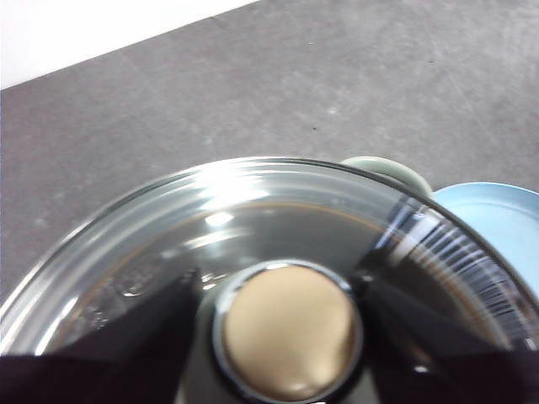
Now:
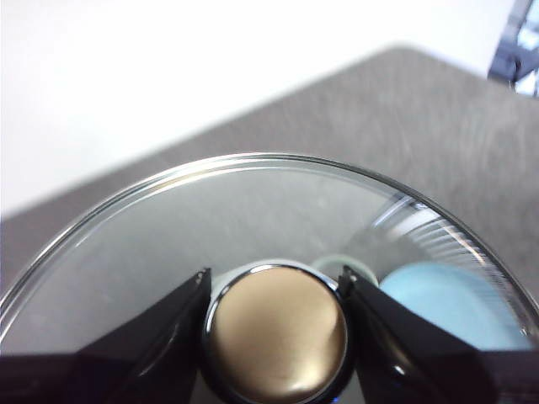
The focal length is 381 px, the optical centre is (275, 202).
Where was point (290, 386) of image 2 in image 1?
moved
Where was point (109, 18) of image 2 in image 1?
out of view
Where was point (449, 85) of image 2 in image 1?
out of view
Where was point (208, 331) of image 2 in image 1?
on the gripper
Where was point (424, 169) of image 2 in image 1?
[460, 79]
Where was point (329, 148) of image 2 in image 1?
[341, 52]
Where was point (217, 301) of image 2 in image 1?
moved
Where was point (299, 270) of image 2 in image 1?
moved
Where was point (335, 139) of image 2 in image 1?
[349, 42]
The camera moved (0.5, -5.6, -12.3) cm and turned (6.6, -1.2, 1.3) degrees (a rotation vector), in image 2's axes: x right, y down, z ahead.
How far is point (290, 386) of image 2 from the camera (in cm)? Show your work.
Same point in image 1: it moved, so can't triangulate
Depth ≈ 9.0 cm
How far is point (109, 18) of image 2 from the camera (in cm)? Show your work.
Same point in image 1: out of view, so can't triangulate
Depth ≈ 52.2 cm
